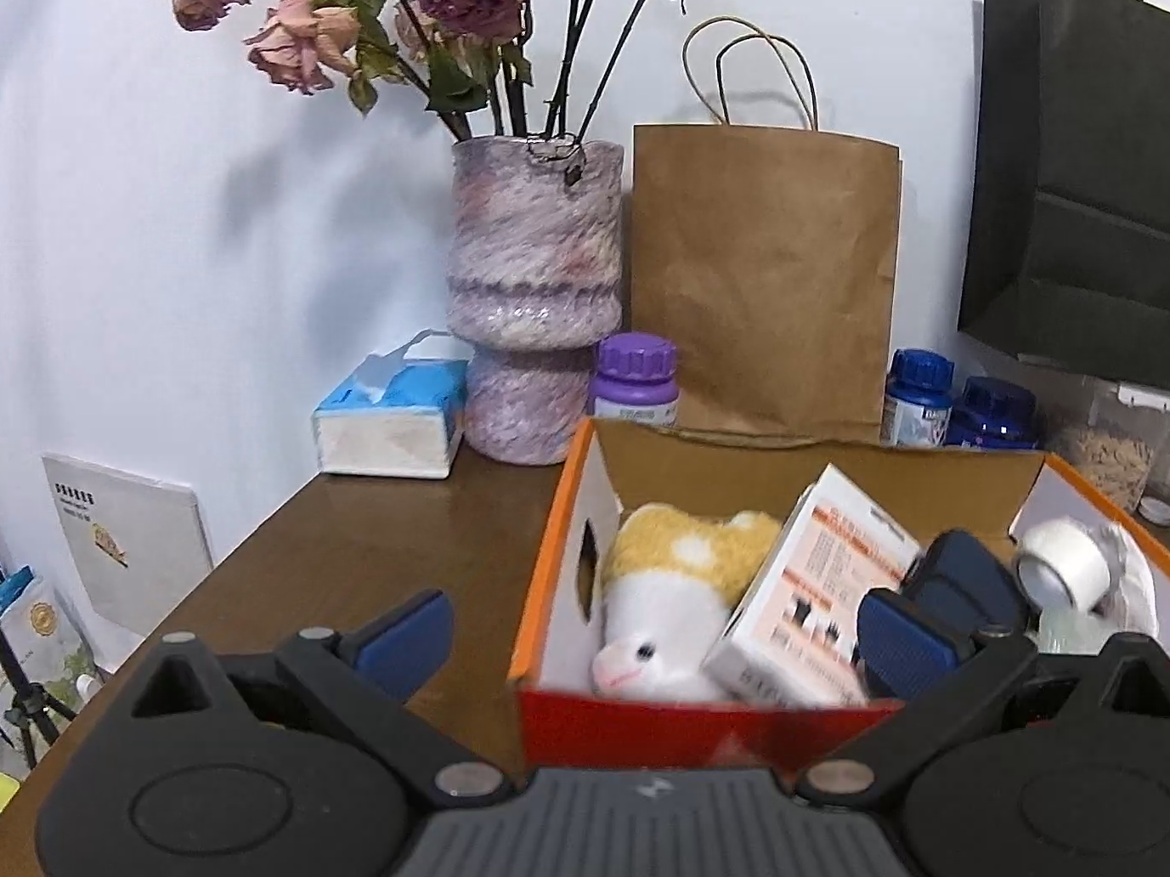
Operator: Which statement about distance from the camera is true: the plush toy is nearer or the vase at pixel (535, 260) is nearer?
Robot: the plush toy is nearer
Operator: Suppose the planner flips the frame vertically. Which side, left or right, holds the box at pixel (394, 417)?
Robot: left
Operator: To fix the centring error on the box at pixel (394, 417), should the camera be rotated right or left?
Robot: left
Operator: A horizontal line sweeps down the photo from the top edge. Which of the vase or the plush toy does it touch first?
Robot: the vase
